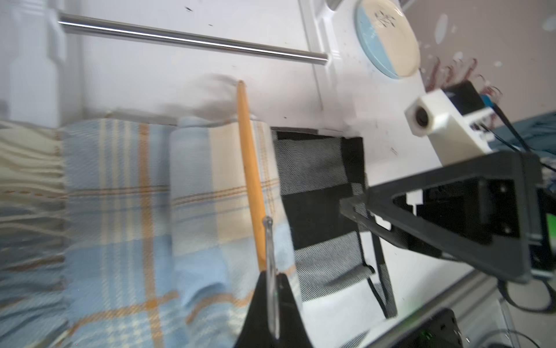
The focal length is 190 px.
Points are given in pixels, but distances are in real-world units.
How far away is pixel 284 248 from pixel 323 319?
0.401 feet

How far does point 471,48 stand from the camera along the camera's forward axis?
475mm

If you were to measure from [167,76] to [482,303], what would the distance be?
74.7 centimetres

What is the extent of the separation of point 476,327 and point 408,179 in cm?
54.4

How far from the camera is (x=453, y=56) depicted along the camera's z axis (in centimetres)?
51.0

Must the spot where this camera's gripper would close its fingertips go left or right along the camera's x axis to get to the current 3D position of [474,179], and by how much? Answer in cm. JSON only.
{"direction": "right", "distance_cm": 12.1}

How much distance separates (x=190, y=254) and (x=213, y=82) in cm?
21.4

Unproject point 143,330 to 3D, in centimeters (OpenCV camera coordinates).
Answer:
(-12.1, 13.8, 17.9)

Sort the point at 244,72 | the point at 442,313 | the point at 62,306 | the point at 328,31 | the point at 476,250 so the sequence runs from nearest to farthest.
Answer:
the point at 476,250, the point at 62,306, the point at 244,72, the point at 328,31, the point at 442,313

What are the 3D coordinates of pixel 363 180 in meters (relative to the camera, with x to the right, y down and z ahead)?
(0.156, 0.017, 0.343)

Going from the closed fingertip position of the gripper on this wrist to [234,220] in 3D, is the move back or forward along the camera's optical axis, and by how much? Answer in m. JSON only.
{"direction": "forward", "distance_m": 0.101}

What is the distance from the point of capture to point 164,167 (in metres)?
0.21

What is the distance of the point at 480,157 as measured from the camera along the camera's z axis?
113 millimetres

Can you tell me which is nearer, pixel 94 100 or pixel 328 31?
pixel 94 100

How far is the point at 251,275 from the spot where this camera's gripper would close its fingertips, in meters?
0.12

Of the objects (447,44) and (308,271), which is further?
(447,44)

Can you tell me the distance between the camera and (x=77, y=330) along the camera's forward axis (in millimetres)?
163

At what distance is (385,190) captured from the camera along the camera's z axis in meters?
0.13

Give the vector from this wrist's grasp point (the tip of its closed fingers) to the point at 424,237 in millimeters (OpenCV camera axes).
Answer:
(89, -13, 21)

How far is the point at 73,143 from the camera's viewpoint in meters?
0.17

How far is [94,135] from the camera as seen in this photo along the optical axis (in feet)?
0.60

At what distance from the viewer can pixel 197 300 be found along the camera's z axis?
0.19 m

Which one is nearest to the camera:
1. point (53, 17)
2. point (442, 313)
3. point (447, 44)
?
point (53, 17)

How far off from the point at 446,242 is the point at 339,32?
437mm

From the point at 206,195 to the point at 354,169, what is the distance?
0.831 ft

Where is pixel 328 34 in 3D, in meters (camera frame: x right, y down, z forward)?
(0.093, -0.217, 0.333)

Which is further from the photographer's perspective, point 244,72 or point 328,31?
point 328,31
